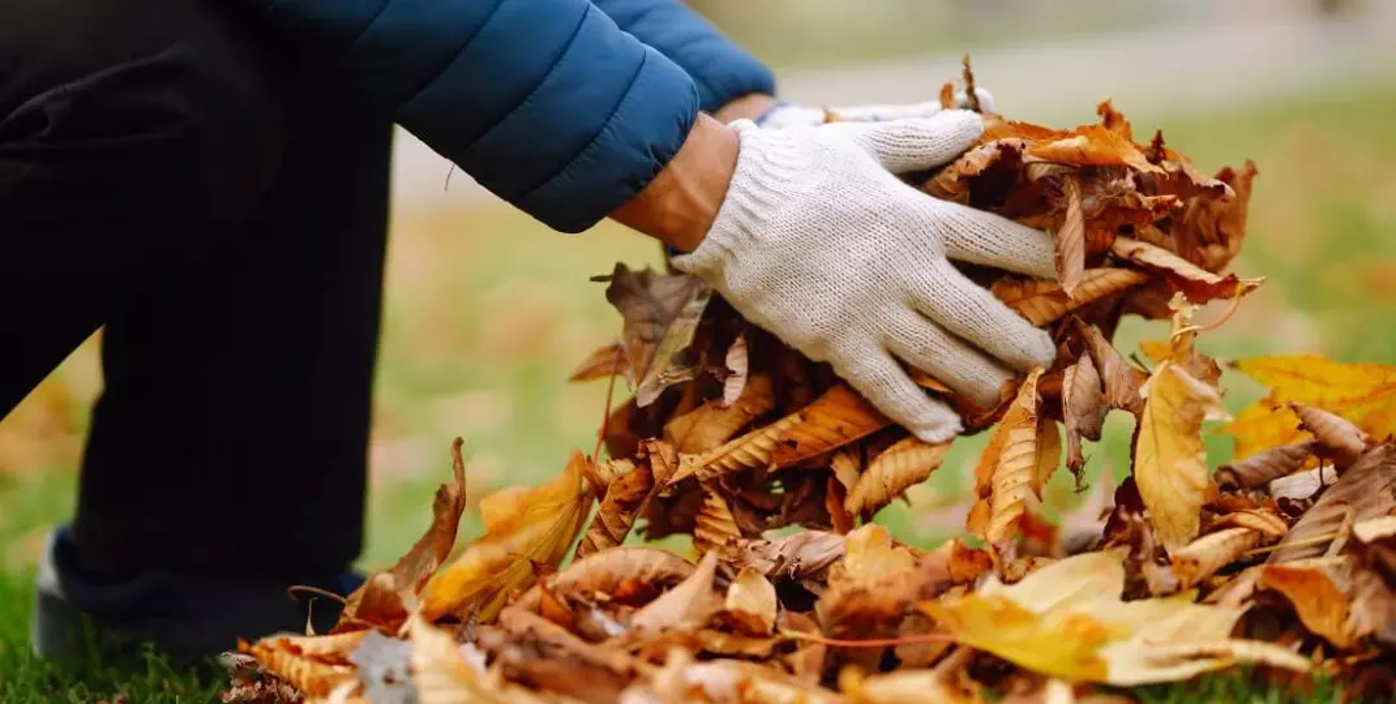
Prompt: So how far away from us is the glove cuff at pixel 745,198 in this picture?
Response: about 4.2 ft

Prompt: Given 3 ft, is the white knit glove at pixel 873,261 nearer the camera than that? Return a boolean.
Response: false

Prompt: How far is it from the yellow leaf at pixel 1099,627 over to the glove cuff at pixel 745,198?
Response: about 1.1 ft

